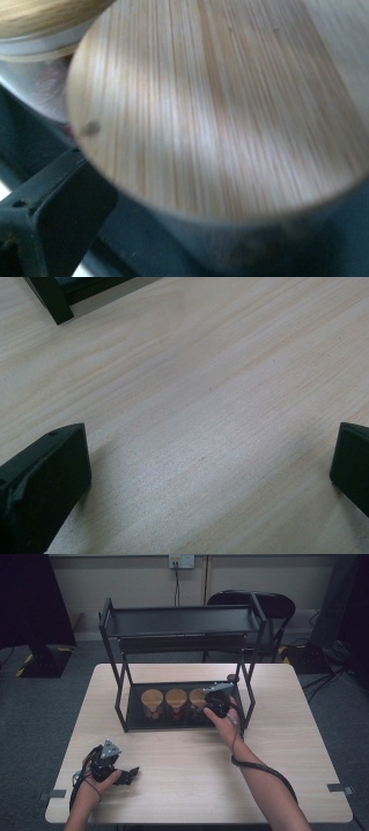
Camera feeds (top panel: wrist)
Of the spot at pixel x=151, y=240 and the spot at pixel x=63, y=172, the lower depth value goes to the spot at pixel x=63, y=172.
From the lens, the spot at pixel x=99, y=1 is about 7.8 centimetres away.
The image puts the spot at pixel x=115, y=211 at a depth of 13.8 centimetres.
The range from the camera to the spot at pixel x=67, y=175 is 7.4 centimetres.
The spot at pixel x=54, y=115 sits 12.4 centimetres from the camera.
